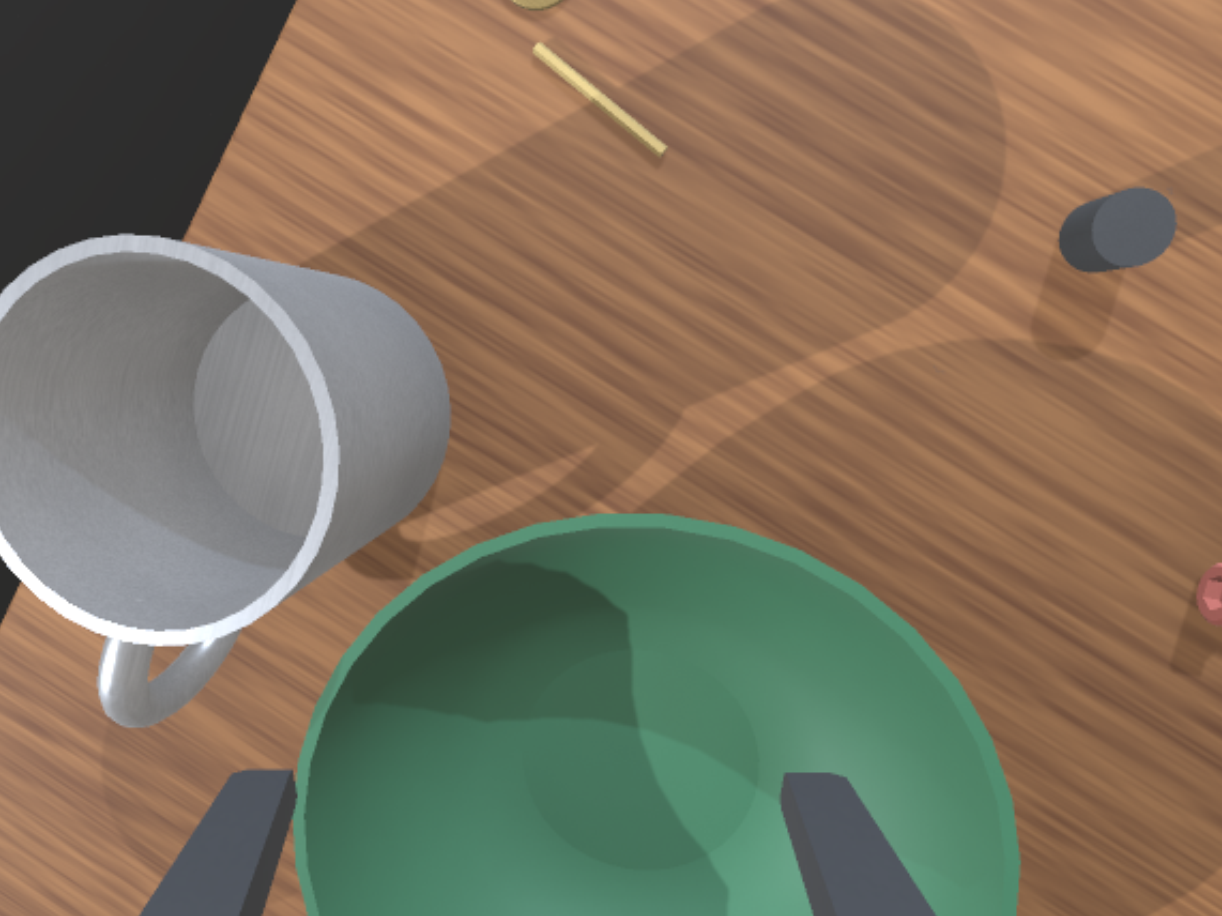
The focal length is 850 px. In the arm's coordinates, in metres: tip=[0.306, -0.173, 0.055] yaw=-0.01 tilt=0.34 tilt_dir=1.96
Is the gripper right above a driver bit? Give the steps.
Driver bit: pixel (600, 99)
Going straight down, the gripper lands at: (607, 530)
Gap right in the picture ≈ -0.006 m
Gap up in the picture ≈ 0.102 m
Picture right, in the arm's axes = (cos(yaw), sin(yaw)) = (cos(-0.01), sin(-0.01)) = (1.000, -0.010)
Picture up, in the arm's axes = (-sin(yaw), cos(yaw)) = (0.010, 1.000)
Move = gap right × picture right + gap up × picture up = -0.006 × (1.000, -0.010) + 0.102 × (0.010, 1.000) = (-0.005, 0.102) m
Goal = tip + move = (0.306, -0.173) + (-0.005, 0.102) = (0.301, -0.071) m
Distance to move = √((-0.005)² + 0.102²) = 0.102 m
Lined up (within 0.02 m)? 0.102 ≥ 0.02, so no
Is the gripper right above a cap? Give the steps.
Cap: pixel (1118, 230)
Going straight down, the gripper lands at: (607, 530)
Gap right in the picture ≈ 0.111 m
Gap up in the picture ≈ 0.066 m
Picture right, in the arm's axes = (cos(yaw), sin(yaw)) = (cos(-0.01), sin(-0.01)) = (1.000, -0.010)
Picture up, in the arm's axes = (-sin(yaw), cos(yaw)) = (0.010, 1.000)
Move = gap right × picture right + gap up × picture up = 0.111 × (1.000, -0.010) + 0.066 × (0.010, 1.000) = (0.112, 0.065) m
Goal = tip + move = (0.306, -0.173) + (0.112, 0.065) = (0.418, -0.108) m
Distance to move = √(0.112² + 0.065²) = 0.129 m
Lined up (within 0.02 m)? 0.129 ≥ 0.02, so no
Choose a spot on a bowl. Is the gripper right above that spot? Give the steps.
Bowl: pixel (628, 797)
Going straight down, the gripper lands at: (607, 530)
Gap right in the picture ≈ 0.005 m
Gap up in the picture ≈ -0.087 m
Picture right, in the arm's axes = (cos(yaw), sin(yaw)) = (cos(-0.01), sin(-0.01)) = (1.000, -0.010)
Picture up, in the arm's axes = (-sin(yaw), cos(yaw)) = (0.010, 1.000)
Move = gap right × picture right + gap up × picture up = 0.005 × (1.000, -0.010) + (-0.087) × (0.010, 1.000) = (0.004, -0.087) m
Goal = tip + move = (0.306, -0.173) + (0.004, -0.087) = (0.310, -0.260) m
Distance to move = √(0.004² + (-0.087)²) = 0.087 m
Lined up (within 0.02 m)? 0.087 ≥ 0.02, so no
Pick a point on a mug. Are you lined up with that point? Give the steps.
Mug: pixel (189, 444)
Going straight down, the gripper lands at: (607, 530)
Gap right in the picture ≈ -0.120 m
Gap up in the picture ≈ 0.013 m
Picture right, in the arm's axes = (cos(yaw), sin(yaw)) = (cos(-0.01), sin(-0.01)) = (1.000, -0.010)
Picture up, in the arm's axes = (-sin(yaw), cos(yaw)) = (0.010, 1.000)
Move = gap right × picture right + gap up × picture up = -0.120 × (1.000, -0.010) + 0.013 × (0.010, 1.000) = (-0.120, 0.014) m
Goal = tip + move = (0.306, -0.173) + (-0.120, 0.014) = (0.186, -0.159) m
Distance to move = √((-0.120)² + 0.014²) = 0.121 m
Lined up (within 0.02 m)? 0.121 ≥ 0.02, so no
